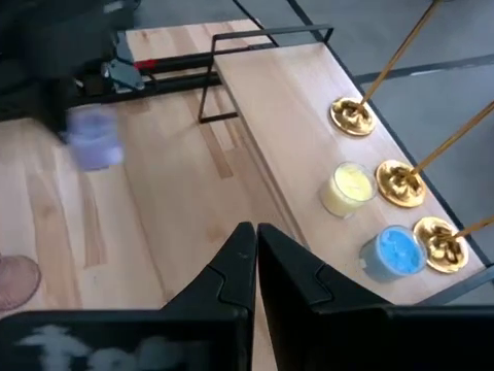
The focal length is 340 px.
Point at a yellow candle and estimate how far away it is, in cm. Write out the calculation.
Pixel: (348, 191)
Edges: (328, 209), (367, 170)
Apparent span = √((367 - 328)² + (209 - 170)²) = 55 px
Real span ≈ 6.3 cm
Depth = focal length · real span / apparent span = 340 · 6.3 / 55 = 38.9 cm
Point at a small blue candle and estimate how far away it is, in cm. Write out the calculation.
Pixel: (393, 258)
Edges: (367, 274), (415, 240)
Apparent span = √((415 - 367)² + (274 - 240)²) = 59 px
Real span ≈ 6.1 cm
Depth = focal length · real span / apparent span = 340 · 6.1 / 59 = 35.2 cm
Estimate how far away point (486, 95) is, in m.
2.276
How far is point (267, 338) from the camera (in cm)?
44.5
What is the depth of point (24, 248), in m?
0.446
